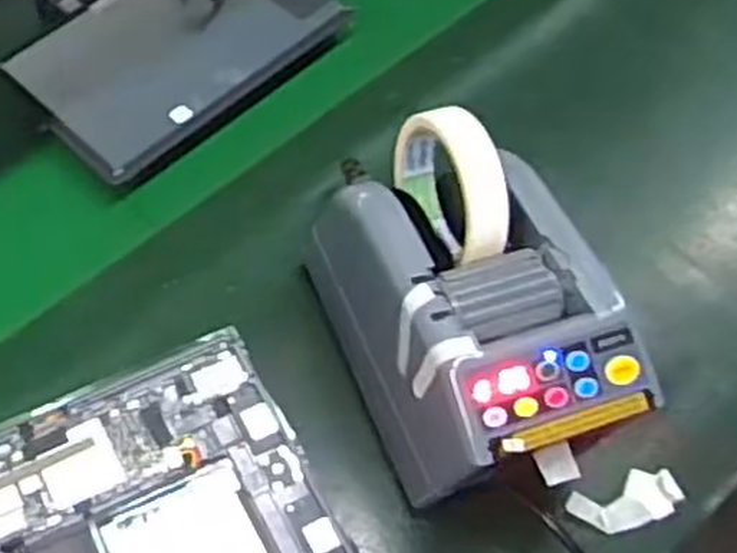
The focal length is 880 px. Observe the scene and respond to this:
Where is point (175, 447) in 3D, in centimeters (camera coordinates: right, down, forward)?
(-10.5, 9.3, 46.6)

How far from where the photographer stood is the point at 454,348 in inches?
17.90

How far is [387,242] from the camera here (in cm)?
49.7

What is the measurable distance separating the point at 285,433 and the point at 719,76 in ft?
1.858

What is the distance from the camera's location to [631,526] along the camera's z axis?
0.561m

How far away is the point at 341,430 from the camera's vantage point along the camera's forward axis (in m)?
0.584

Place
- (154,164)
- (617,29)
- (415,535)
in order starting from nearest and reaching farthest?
(415,535), (154,164), (617,29)

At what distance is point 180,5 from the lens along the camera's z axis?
2.442 ft

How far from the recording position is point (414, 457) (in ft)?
1.705

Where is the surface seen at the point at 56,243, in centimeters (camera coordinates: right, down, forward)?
(-23.5, -2.6, 64.2)

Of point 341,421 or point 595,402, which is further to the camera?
point 341,421

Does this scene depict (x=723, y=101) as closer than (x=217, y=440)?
No

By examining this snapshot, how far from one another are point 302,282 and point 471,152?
0.180m

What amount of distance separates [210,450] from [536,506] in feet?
0.690

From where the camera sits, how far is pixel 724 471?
0.595 metres

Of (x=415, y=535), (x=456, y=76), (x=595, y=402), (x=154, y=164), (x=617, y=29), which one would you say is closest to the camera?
(x=595, y=402)

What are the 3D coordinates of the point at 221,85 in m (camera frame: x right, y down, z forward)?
(-0.115, -0.147, 0.691)

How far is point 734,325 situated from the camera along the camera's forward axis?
2.283 feet

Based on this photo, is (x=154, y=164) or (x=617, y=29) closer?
(x=154, y=164)

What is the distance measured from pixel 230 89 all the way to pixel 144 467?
0.338 m

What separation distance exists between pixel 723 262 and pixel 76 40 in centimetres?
52.6

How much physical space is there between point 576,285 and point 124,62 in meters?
0.408

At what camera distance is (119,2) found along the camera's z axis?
736mm
